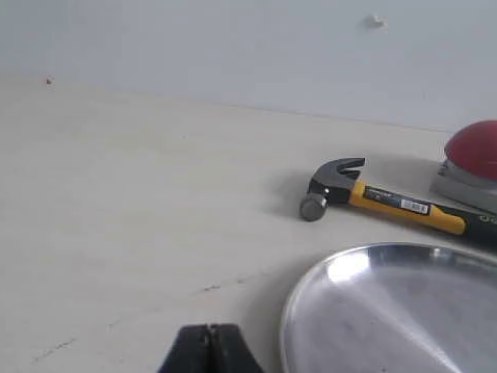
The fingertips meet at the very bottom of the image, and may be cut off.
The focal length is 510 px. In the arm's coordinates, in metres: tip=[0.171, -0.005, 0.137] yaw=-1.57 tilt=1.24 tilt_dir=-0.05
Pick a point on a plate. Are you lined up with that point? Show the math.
Plate: at (413, 363)
Going straight down, the gripper lands: below the image
Error right in the image ≈ 0.164 m
Error up in the image ≈ 0.138 m
Image right, in the arm's axes = (cos(yaw), sin(yaw)) = (cos(-1.57), sin(-1.57)) = (0.001, -1.000)
Image up, in the arm's axes = (-sin(yaw), cos(yaw)) = (1.000, 0.001)
Move = error right × image right + error up × image up = 0.164 × (0.001, -1.000) + 0.138 × (1.000, 0.001) = (0.138, -0.164) m
New position = tip + move = (0.171, -0.005) + (0.138, -0.164) = (0.309, -0.169) m
Length of the move = √(0.138² + (-0.164)²) = 0.214 m
Lined up (within 0.02 m)? 0.214 ≥ 0.02, so no
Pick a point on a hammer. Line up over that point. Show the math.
Hammer: at (413, 207)
Going straight down, the gripper lands: below the image
Error right in the image ≈ 0.219 m
Error up in the image ≈ 0.312 m
Image right, in the arm's axes = (cos(yaw), sin(yaw)) = (cos(-1.57), sin(-1.57)) = (0.001, -1.000)
Image up, in the arm's axes = (-sin(yaw), cos(yaw)) = (1.000, 0.001)
Move = error right × image right + error up × image up = 0.219 × (0.001, -1.000) + 0.312 × (1.000, 0.001) = (0.312, -0.219) m
New position = tip + move = (0.171, -0.005) + (0.312, -0.219) = (0.483, -0.224) m
Length of the move = √(0.312² + (-0.219)²) = 0.381 m
Already lined up (within 0.02 m)? 0.381 ≥ 0.02, so no
